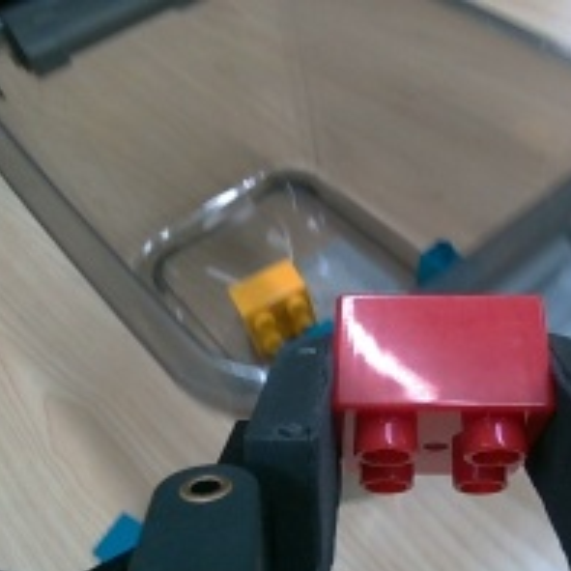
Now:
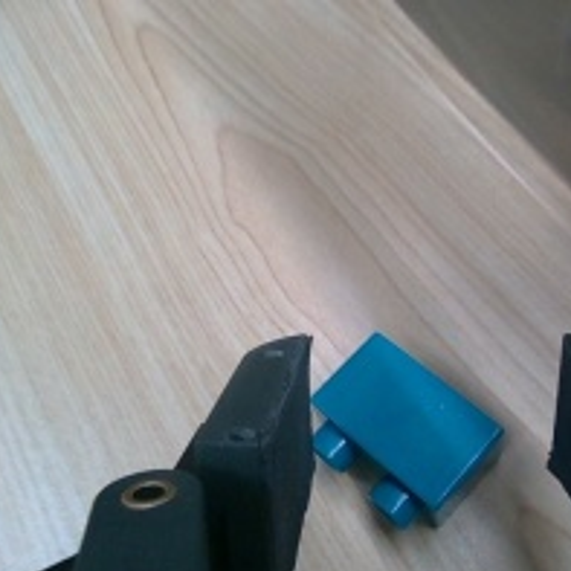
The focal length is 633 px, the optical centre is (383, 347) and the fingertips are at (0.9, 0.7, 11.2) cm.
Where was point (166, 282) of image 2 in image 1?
[19, 497]
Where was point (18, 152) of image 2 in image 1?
out of view
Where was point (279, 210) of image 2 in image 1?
[81, 443]
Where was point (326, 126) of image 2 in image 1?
[106, 387]
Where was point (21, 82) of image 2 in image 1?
out of view
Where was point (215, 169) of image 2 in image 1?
[44, 423]
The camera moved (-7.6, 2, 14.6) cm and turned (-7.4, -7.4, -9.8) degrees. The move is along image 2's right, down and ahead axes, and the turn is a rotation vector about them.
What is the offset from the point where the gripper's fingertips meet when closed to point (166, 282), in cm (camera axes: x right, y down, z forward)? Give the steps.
Match in image 1: (19, 497)
Lens distortion: small
Without the rotation = (19, 497) rotated by (7.4, 7.4, 9.8) degrees = (114, 354)
Parallax in y = 354 - 282 = 72 px
Pixels from centre = 354 - 347 = 7 px
Depth = (focal length * move down - pixels from centre * move ahead) / parallax = (633 * 2 - 7 * 14.6) / 72 = (1266 - 102.2) / 72 = 1163.8 / 72 = 16.2 cm
Right of the camera = (x - centre x) * depth / focal length = (166 - 383) * 16.2 / 633 = -5.6 cm
Down from the camera = (y - centre y) * depth / focal length = (282 - 347) * 16.2 / 633 = -1.7 cm
From the fingertips = (right, down, depth) - fingertips = (-5.6, -1.7, 16.2) - (0.9, 0.7, 11.2) = (-6.5, -2.4, 5.0) cm
Is that point where the fingertips would close? no
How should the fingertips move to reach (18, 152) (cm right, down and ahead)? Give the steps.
Match in image 1: out of view, so can't triangulate
Depth: about 18.0 cm
Right of the camera = (x - centre x) * depth / focal length = (18 - 383) * 18.0 / 633 = -10.4 cm
Down from the camera = (y - centre y) * depth / focal length = (152 - 347) * 18.0 / 633 = -5.5 cm
From the fingertips = (right, down, depth) - fingertips = (-10.4, -5.5, 18.0) - (0.9, 0.7, 11.2) = (-11.3, -6.2, 6.8) cm
Is that point where the fingertips would close? no
